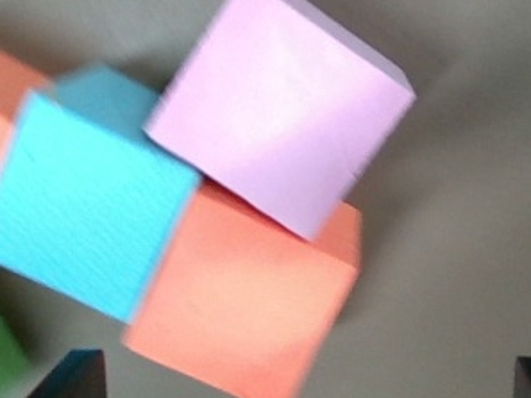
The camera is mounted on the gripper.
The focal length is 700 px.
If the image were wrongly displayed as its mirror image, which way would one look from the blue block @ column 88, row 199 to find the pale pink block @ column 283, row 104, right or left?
left
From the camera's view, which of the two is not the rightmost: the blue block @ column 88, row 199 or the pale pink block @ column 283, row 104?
the blue block
